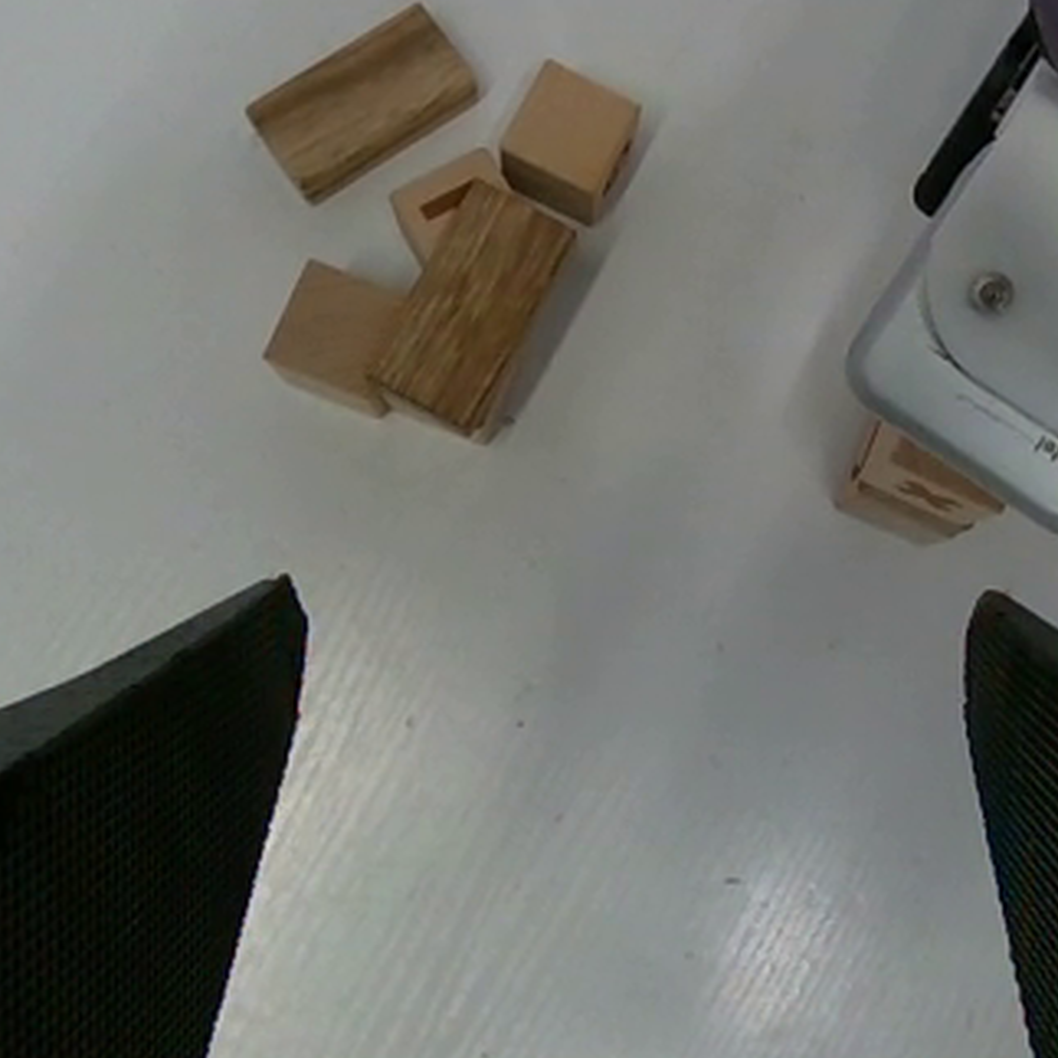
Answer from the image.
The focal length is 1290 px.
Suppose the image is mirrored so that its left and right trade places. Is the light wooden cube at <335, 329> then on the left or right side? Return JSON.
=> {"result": "right"}
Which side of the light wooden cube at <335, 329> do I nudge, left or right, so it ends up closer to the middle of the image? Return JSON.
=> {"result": "left"}
